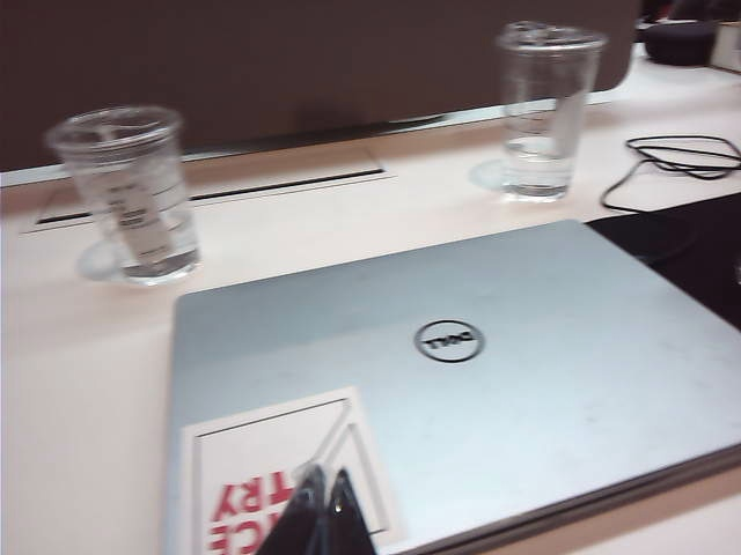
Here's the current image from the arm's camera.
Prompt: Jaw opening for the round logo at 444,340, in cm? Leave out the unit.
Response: 4.1

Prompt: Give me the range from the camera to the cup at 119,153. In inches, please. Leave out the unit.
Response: 14.4

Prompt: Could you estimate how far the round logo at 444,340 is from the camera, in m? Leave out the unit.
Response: 0.318

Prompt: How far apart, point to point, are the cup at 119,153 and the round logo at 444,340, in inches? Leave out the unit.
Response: 10.1

